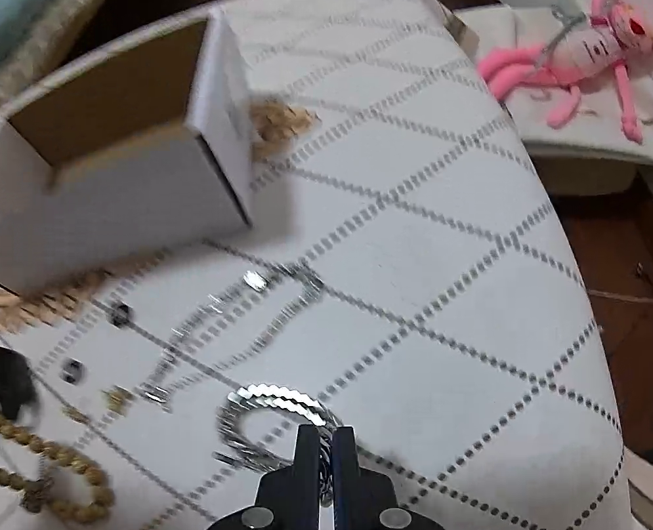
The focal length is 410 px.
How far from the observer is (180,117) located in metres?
0.26

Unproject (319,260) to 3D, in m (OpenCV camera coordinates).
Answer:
(-0.003, -0.002, 0.192)

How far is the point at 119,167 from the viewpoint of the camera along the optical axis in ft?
0.50

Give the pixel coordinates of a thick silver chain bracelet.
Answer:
(262,414)

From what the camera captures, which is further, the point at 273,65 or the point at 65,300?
the point at 273,65

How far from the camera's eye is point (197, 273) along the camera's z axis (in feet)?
0.65

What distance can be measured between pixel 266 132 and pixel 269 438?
177mm

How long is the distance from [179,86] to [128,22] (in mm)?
1728

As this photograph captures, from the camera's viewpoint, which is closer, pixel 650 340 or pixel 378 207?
pixel 378 207

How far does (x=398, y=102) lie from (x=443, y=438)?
193 millimetres

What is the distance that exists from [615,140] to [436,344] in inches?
23.37

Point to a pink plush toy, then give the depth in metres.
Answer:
[590,53], 0.516 metres

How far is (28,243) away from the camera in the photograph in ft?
0.59

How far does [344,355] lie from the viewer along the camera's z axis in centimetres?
16.8

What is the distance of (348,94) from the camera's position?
246 millimetres

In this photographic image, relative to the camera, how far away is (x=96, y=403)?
174mm

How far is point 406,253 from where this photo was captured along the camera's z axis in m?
0.19

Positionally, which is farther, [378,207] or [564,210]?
[564,210]

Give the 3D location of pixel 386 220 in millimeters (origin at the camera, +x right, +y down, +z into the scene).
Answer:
(29, -22, 197)
